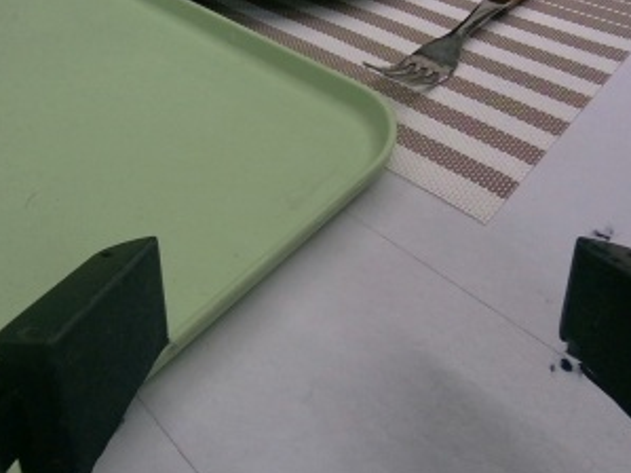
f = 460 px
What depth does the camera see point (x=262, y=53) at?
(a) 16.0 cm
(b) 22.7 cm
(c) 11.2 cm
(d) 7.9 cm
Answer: (b)
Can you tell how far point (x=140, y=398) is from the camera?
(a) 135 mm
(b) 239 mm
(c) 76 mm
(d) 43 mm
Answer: (a)
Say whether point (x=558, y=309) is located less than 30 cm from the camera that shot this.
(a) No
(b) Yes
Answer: (b)
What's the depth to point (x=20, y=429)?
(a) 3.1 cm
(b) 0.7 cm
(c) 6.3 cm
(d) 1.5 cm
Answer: (c)
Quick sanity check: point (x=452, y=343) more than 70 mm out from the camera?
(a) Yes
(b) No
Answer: (a)
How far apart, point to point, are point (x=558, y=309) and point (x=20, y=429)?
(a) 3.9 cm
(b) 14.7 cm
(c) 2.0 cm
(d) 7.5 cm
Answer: (b)
